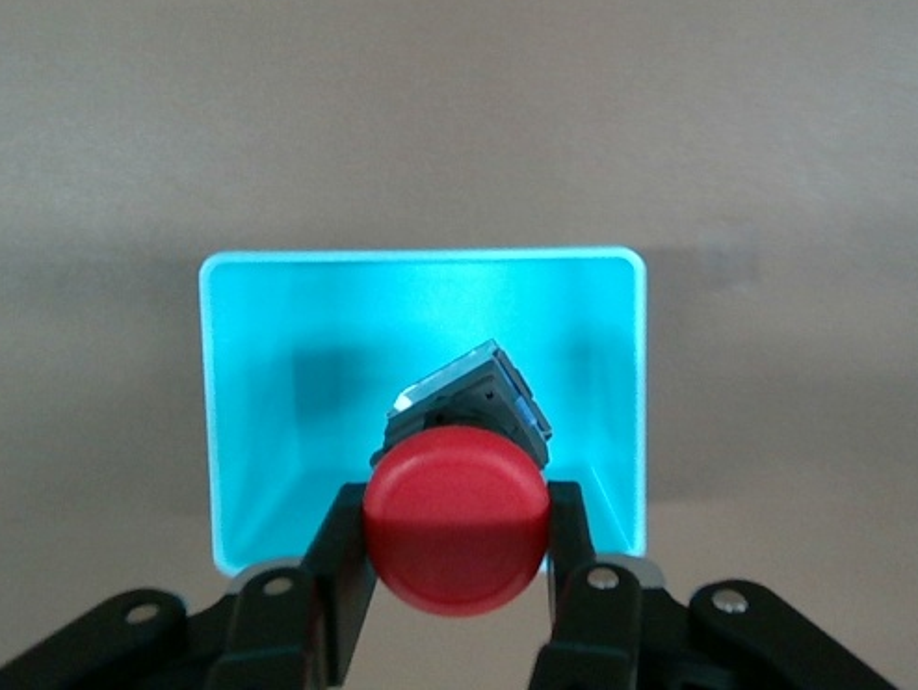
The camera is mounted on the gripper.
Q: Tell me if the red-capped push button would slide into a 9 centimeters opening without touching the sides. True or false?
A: True
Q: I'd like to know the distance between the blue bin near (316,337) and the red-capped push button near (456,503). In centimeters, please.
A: Roughly 17.5 centimeters
